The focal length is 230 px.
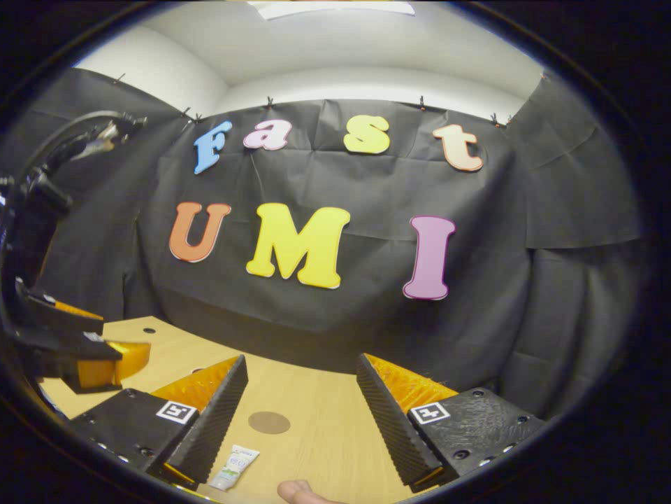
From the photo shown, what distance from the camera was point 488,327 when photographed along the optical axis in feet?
2.02

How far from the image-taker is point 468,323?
0.65 meters

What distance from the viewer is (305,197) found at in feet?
2.70

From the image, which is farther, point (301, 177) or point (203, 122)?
point (203, 122)

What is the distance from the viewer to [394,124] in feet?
2.69

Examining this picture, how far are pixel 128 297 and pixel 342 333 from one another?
1145 mm

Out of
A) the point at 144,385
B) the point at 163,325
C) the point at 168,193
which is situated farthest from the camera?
the point at 168,193

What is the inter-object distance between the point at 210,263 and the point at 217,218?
0.22m

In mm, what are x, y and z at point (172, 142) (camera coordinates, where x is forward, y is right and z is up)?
(943, -984, 810)

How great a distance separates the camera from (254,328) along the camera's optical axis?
2.417 feet

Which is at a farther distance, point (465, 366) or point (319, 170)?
point (319, 170)

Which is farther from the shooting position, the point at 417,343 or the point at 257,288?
the point at 257,288

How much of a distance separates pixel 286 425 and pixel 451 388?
62.6cm

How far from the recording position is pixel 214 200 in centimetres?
85.4

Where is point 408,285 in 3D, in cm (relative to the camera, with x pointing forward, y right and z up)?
(69.5, 24.3, -12.4)

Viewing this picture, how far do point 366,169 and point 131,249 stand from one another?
1.26 m

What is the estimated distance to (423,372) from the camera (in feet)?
2.15

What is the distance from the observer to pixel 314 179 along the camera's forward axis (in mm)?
836

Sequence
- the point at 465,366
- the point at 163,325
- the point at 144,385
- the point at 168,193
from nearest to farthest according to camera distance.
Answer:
1. the point at 144,385
2. the point at 465,366
3. the point at 163,325
4. the point at 168,193

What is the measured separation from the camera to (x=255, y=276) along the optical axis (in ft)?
2.56

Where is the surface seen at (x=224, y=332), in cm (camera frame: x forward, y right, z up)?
(73.8, -42.8, -36.2)

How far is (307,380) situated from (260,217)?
711 millimetres

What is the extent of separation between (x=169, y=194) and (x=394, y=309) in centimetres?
121.1
